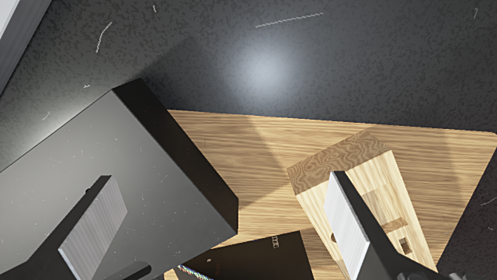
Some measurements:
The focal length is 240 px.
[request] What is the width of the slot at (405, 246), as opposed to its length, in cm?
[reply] 0.6 centimetres
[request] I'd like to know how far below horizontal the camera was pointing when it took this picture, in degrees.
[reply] 67 deg
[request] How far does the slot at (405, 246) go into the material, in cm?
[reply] 0.9 centimetres
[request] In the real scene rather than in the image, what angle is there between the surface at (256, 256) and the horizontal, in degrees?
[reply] 90 deg
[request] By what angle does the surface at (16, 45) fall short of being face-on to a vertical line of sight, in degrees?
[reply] 90 deg
